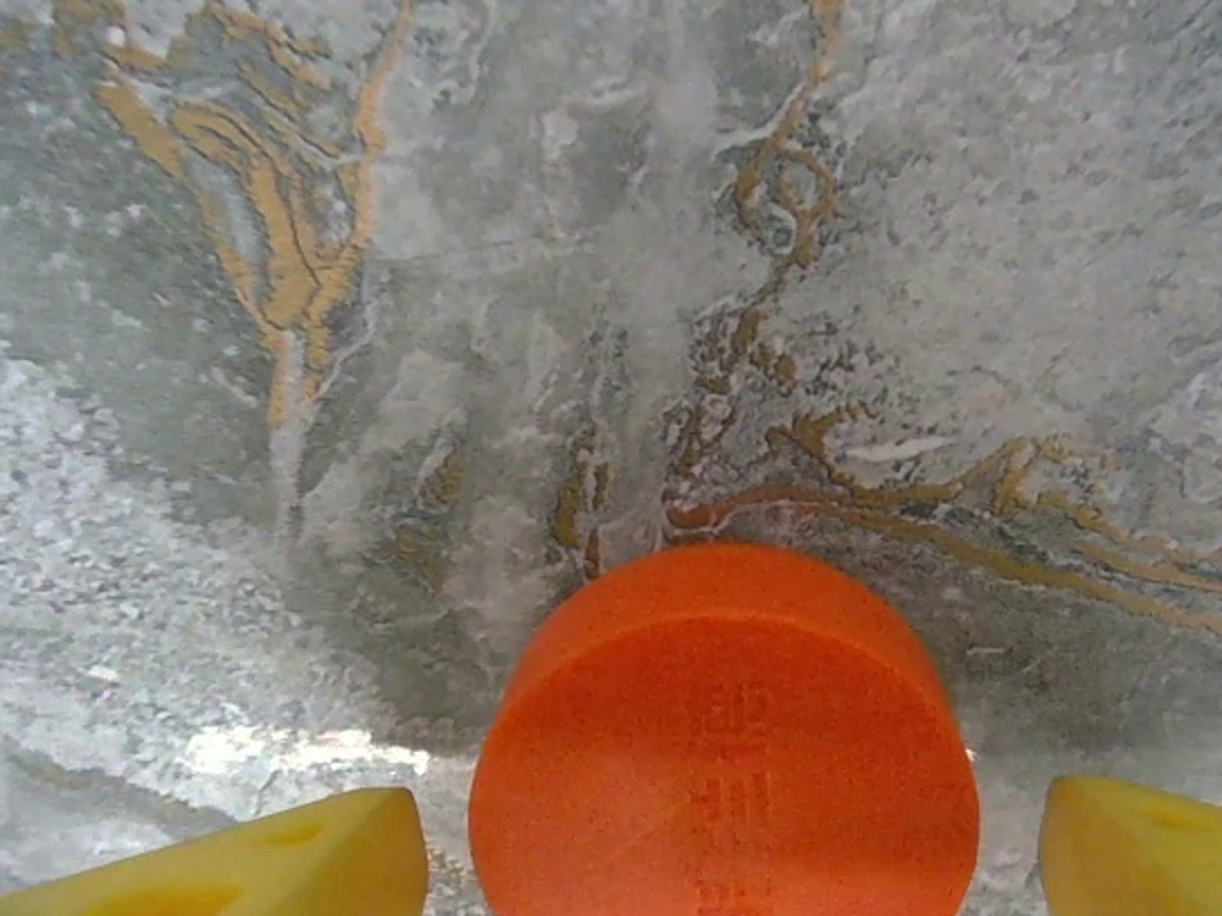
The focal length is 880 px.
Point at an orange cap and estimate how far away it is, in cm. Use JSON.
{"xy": [728, 806], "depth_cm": 8.4}
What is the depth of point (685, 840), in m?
0.085
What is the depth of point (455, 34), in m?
0.081
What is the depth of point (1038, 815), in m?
0.106
